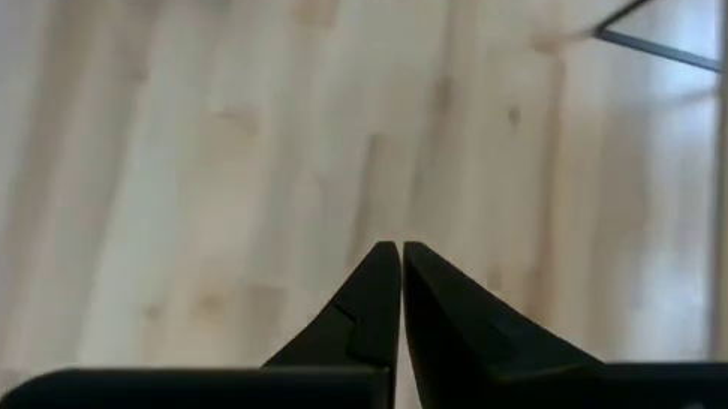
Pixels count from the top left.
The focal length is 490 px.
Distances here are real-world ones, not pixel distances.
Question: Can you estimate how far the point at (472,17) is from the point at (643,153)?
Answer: around 8.2 inches

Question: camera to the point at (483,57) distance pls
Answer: around 17.2 inches

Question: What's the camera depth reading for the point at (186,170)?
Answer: around 14.6 inches

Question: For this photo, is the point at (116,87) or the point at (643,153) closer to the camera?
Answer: the point at (116,87)

